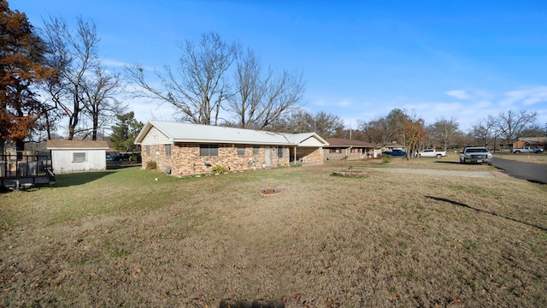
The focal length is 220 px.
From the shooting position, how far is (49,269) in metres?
3.54

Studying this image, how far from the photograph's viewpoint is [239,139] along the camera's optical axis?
1680 centimetres

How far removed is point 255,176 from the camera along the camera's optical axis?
45.4 ft

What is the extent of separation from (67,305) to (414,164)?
26.8 meters

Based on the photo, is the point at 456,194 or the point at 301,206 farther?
the point at 456,194

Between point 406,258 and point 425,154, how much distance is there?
1795 inches

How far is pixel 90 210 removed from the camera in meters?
6.77

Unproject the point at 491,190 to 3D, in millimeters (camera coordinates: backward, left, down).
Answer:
(-8781, -8858, 1479)

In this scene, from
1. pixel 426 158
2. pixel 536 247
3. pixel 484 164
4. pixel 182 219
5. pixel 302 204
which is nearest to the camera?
pixel 536 247

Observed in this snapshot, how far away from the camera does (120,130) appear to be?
111 feet

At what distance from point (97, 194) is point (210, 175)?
6.18 metres

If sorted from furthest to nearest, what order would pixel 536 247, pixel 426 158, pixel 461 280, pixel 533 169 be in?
pixel 426 158
pixel 533 169
pixel 536 247
pixel 461 280

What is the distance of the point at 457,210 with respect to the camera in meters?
6.21

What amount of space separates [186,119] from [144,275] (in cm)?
2994

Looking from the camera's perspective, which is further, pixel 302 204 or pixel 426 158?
pixel 426 158

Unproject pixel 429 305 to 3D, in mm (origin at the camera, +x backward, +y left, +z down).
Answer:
(-2648, -1916, 1853)

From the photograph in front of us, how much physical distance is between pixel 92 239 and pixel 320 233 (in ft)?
16.2

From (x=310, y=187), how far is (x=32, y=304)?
861 cm

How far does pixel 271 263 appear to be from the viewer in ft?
12.1

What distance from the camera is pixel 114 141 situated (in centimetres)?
3300

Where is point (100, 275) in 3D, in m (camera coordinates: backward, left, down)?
(-3.37, 2.70, 1.90)

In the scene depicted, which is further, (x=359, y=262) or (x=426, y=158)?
(x=426, y=158)

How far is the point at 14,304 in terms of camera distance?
108 inches
